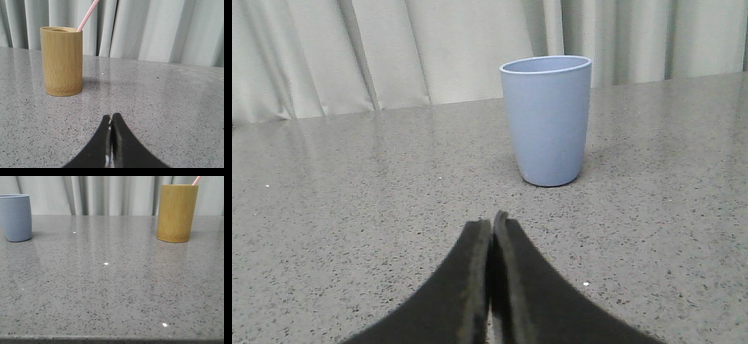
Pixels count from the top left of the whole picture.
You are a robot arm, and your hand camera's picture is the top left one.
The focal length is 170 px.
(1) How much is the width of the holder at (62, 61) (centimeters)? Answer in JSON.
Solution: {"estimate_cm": 7}
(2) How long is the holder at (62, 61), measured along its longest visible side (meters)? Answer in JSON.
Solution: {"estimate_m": 0.15}
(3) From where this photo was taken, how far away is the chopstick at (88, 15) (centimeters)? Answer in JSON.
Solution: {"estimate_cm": 32}
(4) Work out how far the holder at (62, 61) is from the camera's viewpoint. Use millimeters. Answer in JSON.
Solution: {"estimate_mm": 319}
